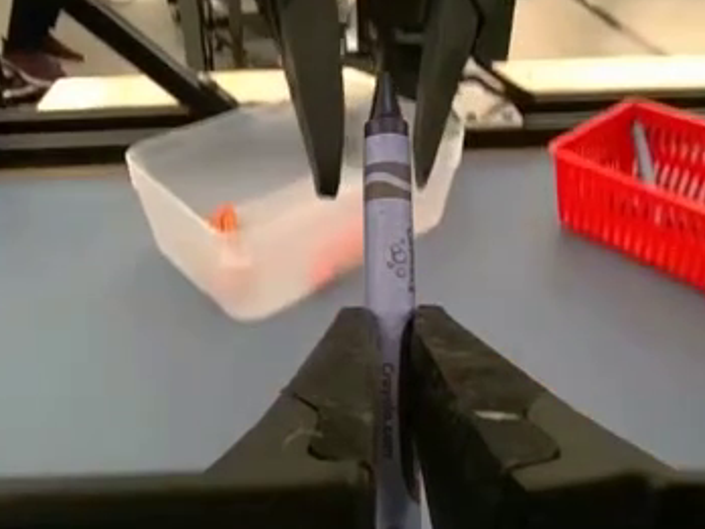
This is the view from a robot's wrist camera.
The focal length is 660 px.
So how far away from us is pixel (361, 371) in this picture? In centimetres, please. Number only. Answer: 8.2
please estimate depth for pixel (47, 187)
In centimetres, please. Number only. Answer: 50.0
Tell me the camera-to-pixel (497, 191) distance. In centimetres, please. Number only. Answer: 48.5
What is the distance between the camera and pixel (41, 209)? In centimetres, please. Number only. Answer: 47.4
